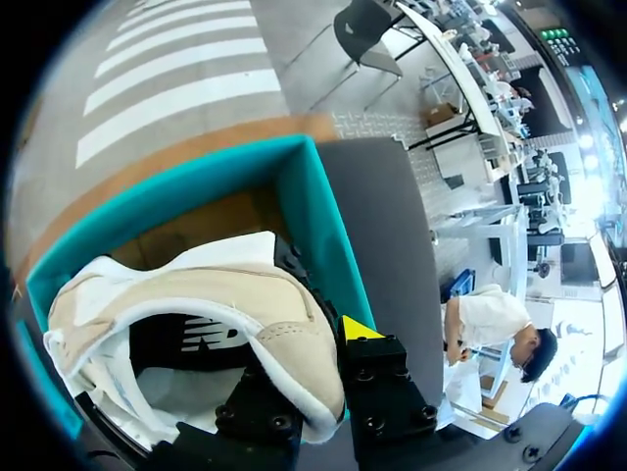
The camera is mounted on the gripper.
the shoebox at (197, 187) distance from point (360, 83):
176.7 cm
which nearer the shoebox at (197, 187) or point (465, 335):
the shoebox at (197, 187)
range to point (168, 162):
76.6 cm
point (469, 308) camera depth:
75.9 cm
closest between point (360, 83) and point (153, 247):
point (153, 247)
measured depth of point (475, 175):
145.1 cm
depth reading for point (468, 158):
142.8 cm
